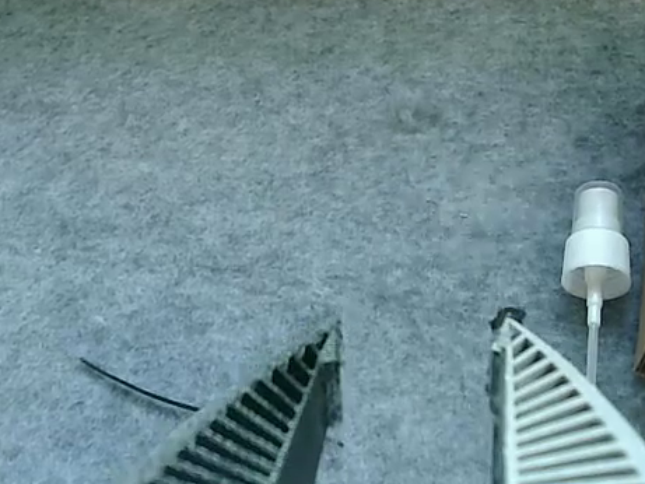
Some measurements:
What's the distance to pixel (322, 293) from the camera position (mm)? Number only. 249
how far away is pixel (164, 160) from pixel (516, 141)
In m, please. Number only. 0.164
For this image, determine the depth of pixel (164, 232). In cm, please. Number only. 28.2
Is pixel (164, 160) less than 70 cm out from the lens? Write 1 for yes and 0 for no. 1
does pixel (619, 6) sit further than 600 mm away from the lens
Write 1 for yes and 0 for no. 0
